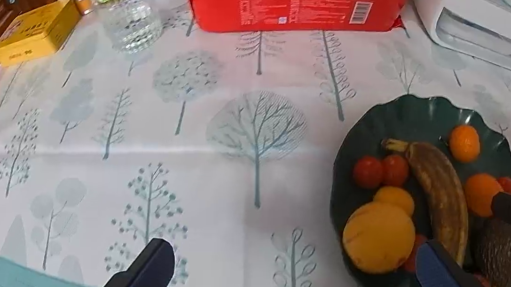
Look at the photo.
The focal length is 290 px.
<question>Which side of the photo, bottom or top, should a crop start from so that the red tomato near <367, 171> disappears before the white appliance near <475, 8>?</question>
<answer>bottom</answer>
<question>Which half of the frame is the better place to drop a tool that must not touch the white appliance near <475, 8>, left or right?</question>
<answer>left</answer>
<question>If a scanner bar swept this photo starting at its right side, which would it pass over sooner, the red tomato near <367, 171> or the white appliance near <475, 8>?</question>
<answer>the white appliance</answer>
<question>If we cropped this photo down to only its left half, would the part of the dark green scalloped plate near <406, 118> still be in it?</question>
<answer>no</answer>
